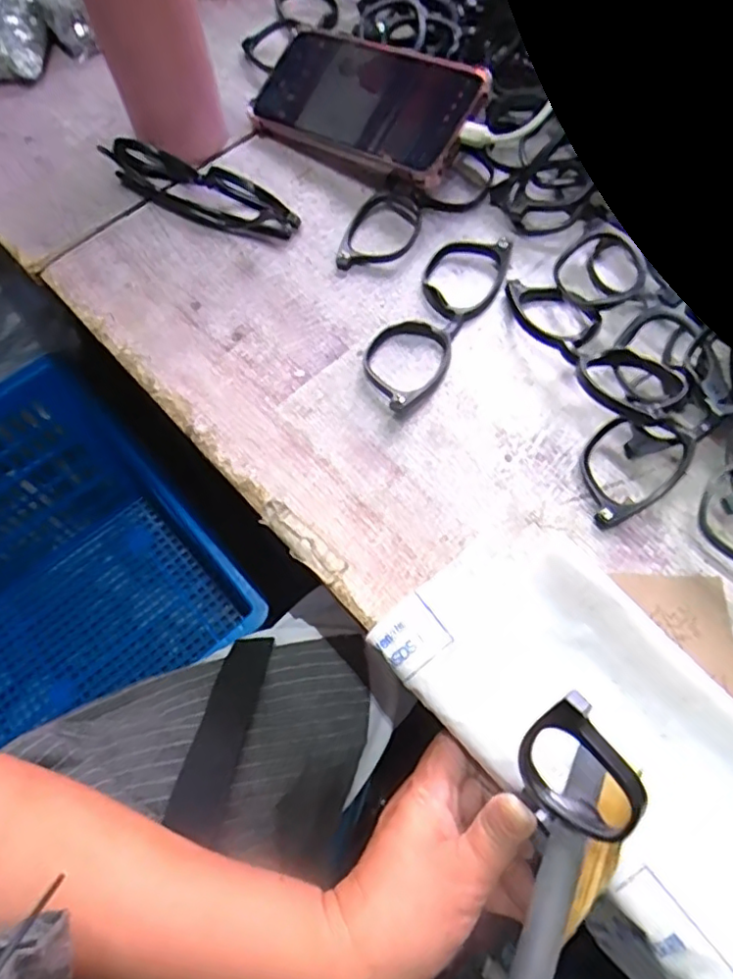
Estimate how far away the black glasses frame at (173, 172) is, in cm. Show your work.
Endpoints: (102, 154), (299, 217)
Actual size ≈ 13.9 cm
Apparent size = √((299 - 102)² + (217 - 154)²) = 207 px
Focal length ≈ 610 px
Distance from the camera = focal length · actual size / apparent size = 610 · 13.9 / 207 = 41.0 cm
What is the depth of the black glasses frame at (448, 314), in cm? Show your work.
Endpoints: (510, 241), (389, 408)
Actual size ≈ 12.7 cm
Apparent size = √((510 - 389)² + (408 - 241)²) = 206 px
Distance from the camera = focal length · actual size / apparent size = 610 · 12.7 / 206 = 37.6 cm
